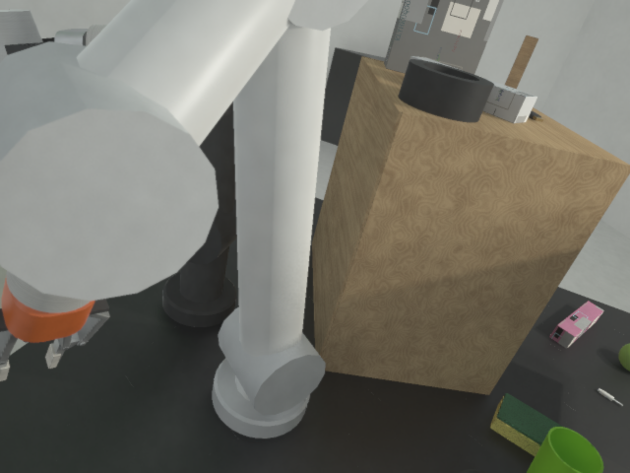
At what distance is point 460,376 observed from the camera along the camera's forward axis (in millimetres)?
763

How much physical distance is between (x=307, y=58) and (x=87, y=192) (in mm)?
220

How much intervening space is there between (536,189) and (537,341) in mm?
512

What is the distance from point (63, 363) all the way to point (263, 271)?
1.242ft

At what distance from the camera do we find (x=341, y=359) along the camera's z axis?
2.411ft

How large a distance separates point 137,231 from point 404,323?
1.763 feet

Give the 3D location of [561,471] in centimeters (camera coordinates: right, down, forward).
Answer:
(32.3, 30.8, 58.0)

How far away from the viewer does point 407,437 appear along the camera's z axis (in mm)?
672

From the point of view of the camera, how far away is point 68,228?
21.4 cm

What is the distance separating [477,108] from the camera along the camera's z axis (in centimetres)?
56.4

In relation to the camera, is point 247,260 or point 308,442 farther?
point 308,442

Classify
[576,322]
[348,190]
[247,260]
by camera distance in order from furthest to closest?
[576,322] > [348,190] > [247,260]

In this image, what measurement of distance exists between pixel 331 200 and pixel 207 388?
0.441 meters

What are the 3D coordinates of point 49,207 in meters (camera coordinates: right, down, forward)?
(-0.122, -0.013, 0.204)

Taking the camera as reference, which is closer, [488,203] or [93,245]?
[93,245]

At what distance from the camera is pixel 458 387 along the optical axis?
0.777 meters

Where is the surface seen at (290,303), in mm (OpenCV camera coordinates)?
(-28, 78, 521)

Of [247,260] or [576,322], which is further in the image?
[576,322]

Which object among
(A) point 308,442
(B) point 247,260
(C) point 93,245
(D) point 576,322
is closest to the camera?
(C) point 93,245

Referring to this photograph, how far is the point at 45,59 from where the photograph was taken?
0.245 metres

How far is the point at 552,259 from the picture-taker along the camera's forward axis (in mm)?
640

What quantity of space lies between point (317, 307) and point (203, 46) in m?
0.636

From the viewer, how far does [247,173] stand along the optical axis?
0.423m
